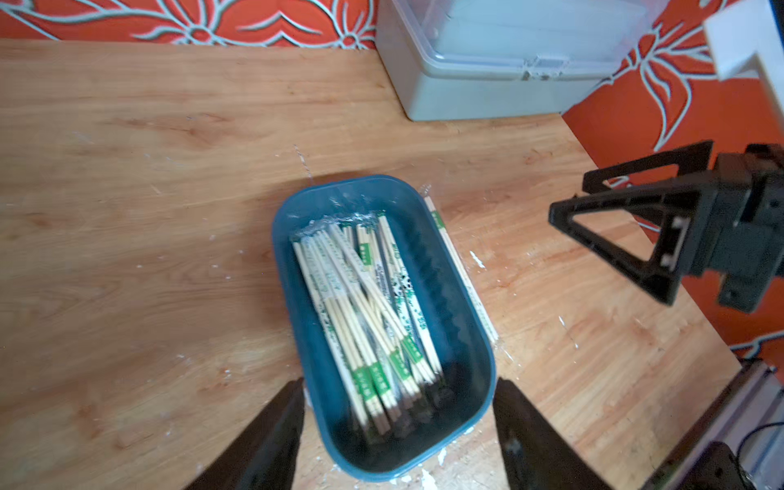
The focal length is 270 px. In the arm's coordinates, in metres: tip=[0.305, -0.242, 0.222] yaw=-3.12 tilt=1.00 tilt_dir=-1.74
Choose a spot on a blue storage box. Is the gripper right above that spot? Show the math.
Blue storage box: pixel (382, 462)
Spot straight below the gripper: (336, 397)
Offset right in the picture ~ 0.036 m
Offset up in the picture ~ -0.043 m
Picture right, in the arm's axes = (cos(yaw), sin(yaw)) = (cos(-3.12), sin(-3.12)) = (-1.000, -0.022)
Picture up, in the arm's axes = (-sin(yaw), cos(yaw)) = (0.022, -1.000)
Move = offset right * picture right + offset up * picture up = 0.036 * (-1.000, -0.022) + (-0.043) * (0.022, -1.000) = (-0.037, 0.042) m
Goal = tip + move = (0.305, -0.242) + (-0.037, 0.042) = (0.268, -0.200) m
Length of the move = sqrt((-0.037)**2 + 0.042**2) = 0.056 m
Lined up (within 0.02 m)? 0.056 >= 0.02, so no
